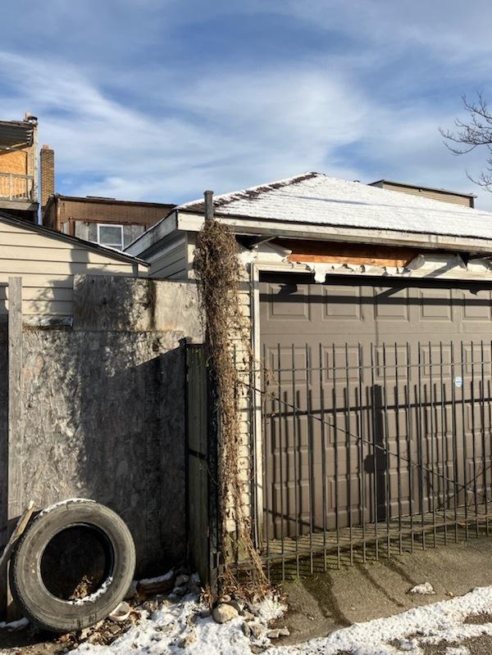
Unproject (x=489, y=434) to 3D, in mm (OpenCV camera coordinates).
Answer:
(3114, 1366, 6801)

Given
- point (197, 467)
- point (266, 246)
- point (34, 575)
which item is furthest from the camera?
point (266, 246)

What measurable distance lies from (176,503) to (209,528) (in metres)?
0.74

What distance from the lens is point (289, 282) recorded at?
5.89 m

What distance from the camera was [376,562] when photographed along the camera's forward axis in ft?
16.5

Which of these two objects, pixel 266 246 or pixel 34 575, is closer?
pixel 34 575

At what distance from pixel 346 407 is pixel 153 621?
271cm

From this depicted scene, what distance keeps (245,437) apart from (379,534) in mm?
1670

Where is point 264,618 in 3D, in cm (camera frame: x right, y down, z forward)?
(14, 222, 405)

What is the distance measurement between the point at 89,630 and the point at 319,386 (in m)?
3.26

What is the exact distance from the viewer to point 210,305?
4402 mm

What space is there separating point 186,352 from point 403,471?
3209mm

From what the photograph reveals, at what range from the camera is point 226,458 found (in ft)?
14.2

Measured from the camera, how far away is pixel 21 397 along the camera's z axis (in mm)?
4410

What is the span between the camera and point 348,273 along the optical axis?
6.06 m

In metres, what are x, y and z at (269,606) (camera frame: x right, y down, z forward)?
(0.18, 2.20, 4.20)

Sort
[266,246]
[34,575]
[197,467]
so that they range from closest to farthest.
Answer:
[34,575] → [197,467] → [266,246]

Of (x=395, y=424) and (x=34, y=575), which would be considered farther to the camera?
(x=395, y=424)

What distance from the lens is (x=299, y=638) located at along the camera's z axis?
384 centimetres

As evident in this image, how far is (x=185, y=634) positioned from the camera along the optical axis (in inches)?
151

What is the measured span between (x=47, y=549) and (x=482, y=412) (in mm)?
4892

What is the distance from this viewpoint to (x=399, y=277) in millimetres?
6398

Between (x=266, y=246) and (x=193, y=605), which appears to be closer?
(x=193, y=605)
